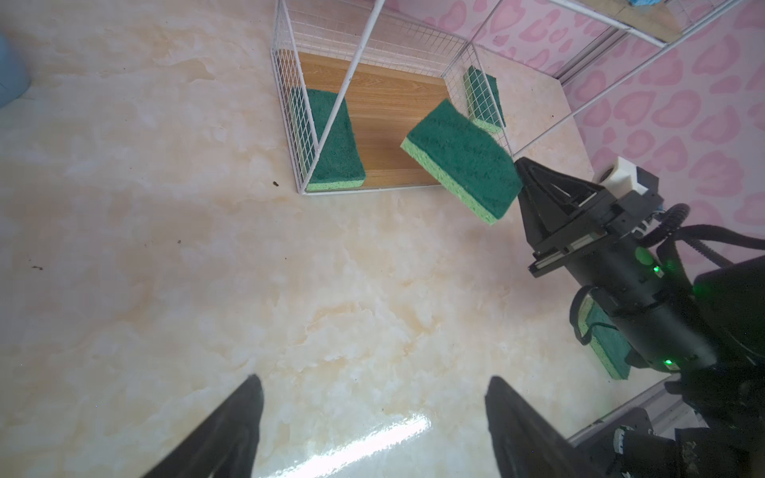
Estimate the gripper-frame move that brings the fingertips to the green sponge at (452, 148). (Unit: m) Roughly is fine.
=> right 0.07, up 0.04, forward 0.20
